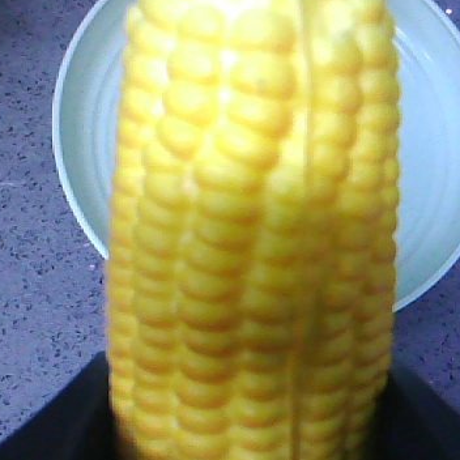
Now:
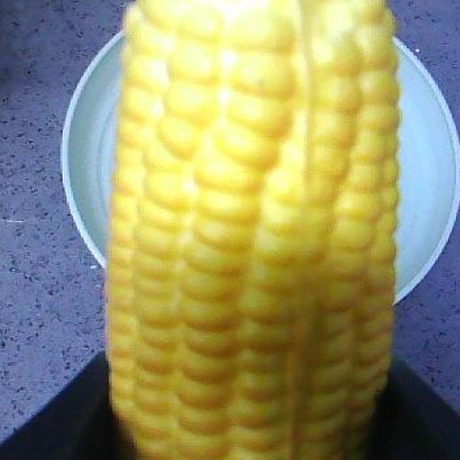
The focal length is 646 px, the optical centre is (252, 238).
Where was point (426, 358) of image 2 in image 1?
[446, 354]
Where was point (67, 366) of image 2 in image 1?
[57, 353]
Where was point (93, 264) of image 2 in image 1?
[86, 242]
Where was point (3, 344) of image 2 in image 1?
out of view
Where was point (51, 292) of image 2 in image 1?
[40, 271]
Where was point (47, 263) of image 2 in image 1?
[36, 239]
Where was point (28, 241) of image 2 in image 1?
[14, 213]
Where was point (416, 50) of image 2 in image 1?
[448, 11]
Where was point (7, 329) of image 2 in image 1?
out of view
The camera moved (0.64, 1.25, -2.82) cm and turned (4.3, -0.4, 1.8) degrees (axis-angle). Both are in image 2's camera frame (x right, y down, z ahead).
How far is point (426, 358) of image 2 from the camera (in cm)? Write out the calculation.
In image 1: (446, 354)
Lens distortion: small
Corrected for the turn = (446, 354) rotated by (-4.3, 0.4, -1.8) degrees = (459, 399)
Shift in y = 399 − 358 = 41 px
Pixels from centre = 399 − 238 = 161 px
Depth = (focal length × move down − pixels from centre × move ahead) ÷ shift = (646 × 1.25 − 161 × (-2.82)) ÷ 41 = (807.5 − (-454.02)) ÷ 41 = 1261.52 ÷ 41 = 30.8 cm
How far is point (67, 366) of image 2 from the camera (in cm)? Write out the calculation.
In image 1: (57, 353)
Lens distortion: small
Corrected for the turn = (57, 353) rotated by (-4.3, 0.4, -1.8) degrees = (63, 410)
Shift in y = 410 − 366 = 44 px
Pixels from centre = 410 − 238 = 172 px
Depth = (focal length × move down − pixels from centre × move ahead) ÷ shift = (646 × 1.25 − 172 × (-2.82)) ÷ 44 = (807.5 − (-485.04)) ÷ 44 = 1292.54 ÷ 44 = 29.4 cm
